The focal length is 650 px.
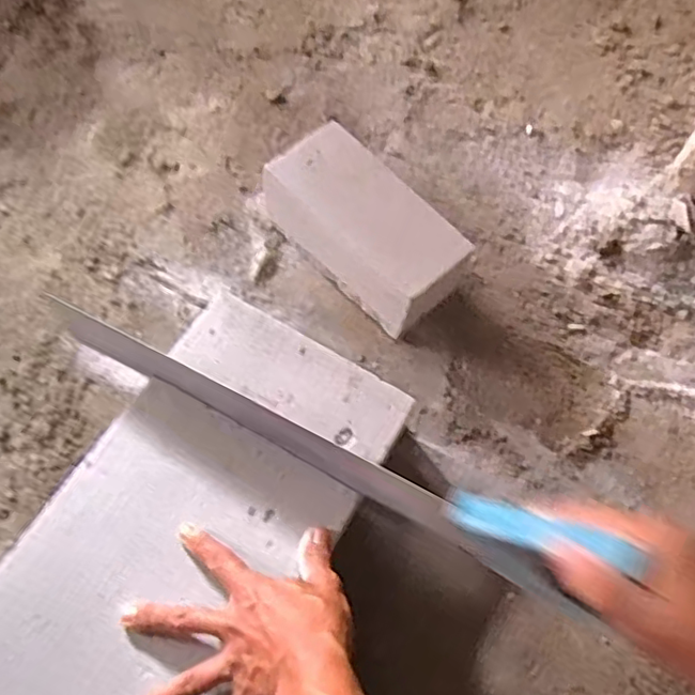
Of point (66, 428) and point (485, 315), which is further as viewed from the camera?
point (485, 315)

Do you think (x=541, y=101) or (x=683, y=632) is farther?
(x=541, y=101)

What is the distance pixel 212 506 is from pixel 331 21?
0.606 metres

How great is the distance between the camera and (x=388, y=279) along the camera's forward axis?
57.0cm

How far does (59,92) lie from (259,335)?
436 mm

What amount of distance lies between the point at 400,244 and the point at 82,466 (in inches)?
12.83

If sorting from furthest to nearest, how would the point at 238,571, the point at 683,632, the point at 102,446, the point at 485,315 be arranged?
the point at 485,315 > the point at 102,446 > the point at 238,571 > the point at 683,632

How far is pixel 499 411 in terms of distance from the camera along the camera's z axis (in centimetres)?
60.8

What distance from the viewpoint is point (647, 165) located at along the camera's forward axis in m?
0.704

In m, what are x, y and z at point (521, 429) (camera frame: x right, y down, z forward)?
(0.161, 0.076, 0.600)

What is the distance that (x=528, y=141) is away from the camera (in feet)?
2.403

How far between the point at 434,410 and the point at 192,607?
272 mm

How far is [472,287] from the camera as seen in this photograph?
0.658 meters

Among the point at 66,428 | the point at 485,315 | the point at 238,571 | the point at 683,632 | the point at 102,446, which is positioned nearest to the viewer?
the point at 683,632

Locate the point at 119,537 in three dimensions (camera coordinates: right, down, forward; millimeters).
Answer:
(-168, 140, 477)

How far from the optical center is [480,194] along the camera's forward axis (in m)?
0.703

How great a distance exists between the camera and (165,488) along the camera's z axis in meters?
0.496

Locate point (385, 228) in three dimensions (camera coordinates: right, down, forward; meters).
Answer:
(0.035, -0.110, 0.596)

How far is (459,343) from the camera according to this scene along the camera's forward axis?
0.633 metres

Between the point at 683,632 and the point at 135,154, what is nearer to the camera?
the point at 683,632

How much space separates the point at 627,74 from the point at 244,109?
45.2 cm

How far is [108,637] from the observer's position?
1.488 feet

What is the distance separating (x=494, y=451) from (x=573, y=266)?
21.4cm
